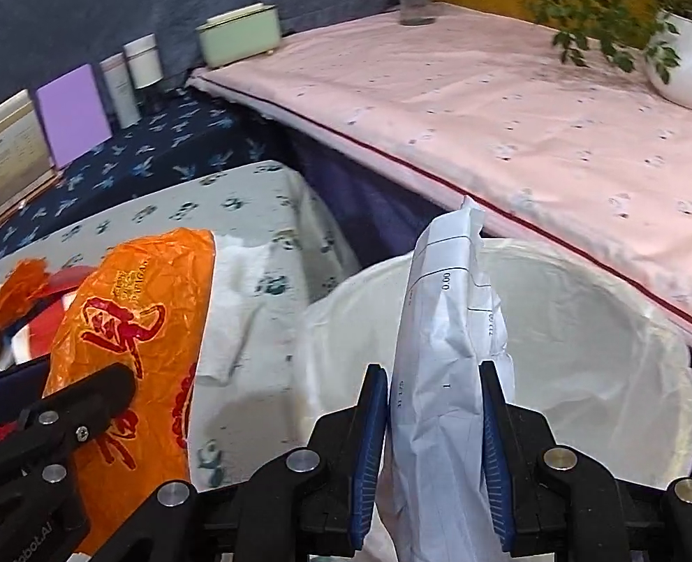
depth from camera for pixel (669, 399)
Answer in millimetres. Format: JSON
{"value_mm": 202}
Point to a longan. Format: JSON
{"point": null}
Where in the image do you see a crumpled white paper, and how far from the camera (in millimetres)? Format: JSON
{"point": [447, 403], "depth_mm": 99}
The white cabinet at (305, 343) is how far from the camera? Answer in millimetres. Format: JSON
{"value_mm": null}
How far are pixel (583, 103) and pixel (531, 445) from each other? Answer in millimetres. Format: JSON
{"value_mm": 534}
